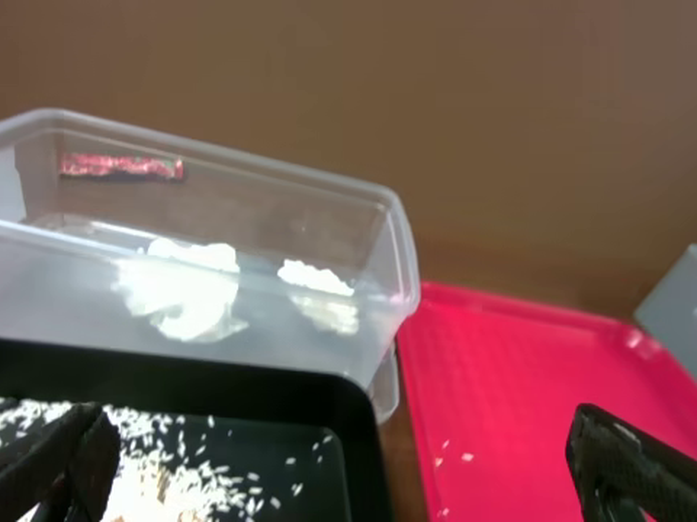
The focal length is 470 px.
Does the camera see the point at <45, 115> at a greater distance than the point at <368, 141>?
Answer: nope
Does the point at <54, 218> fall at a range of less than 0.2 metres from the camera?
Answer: nope
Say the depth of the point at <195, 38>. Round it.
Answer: 0.51 metres or so.
